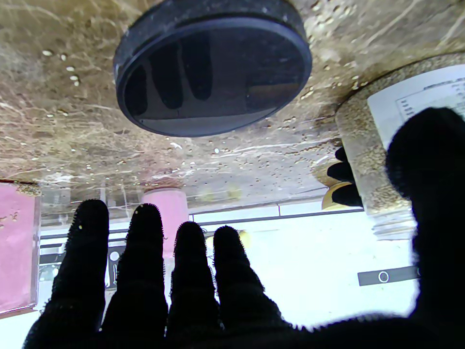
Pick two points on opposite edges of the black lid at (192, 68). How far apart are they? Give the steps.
Physical size ≈ 8.2 cm
Opposite edges: (114, 68), (311, 68)
Size in the image = 311 - 114 = 197 px
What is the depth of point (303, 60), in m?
0.107
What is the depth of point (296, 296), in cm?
67.0
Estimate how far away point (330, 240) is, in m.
0.714
